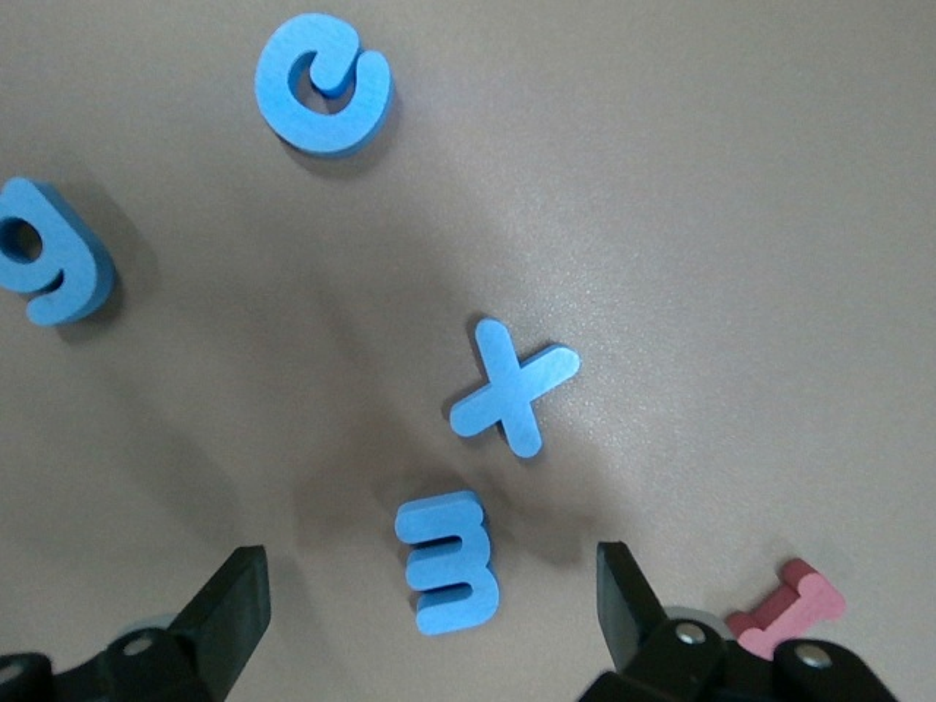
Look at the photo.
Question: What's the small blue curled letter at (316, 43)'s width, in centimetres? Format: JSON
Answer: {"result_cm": 3.3}

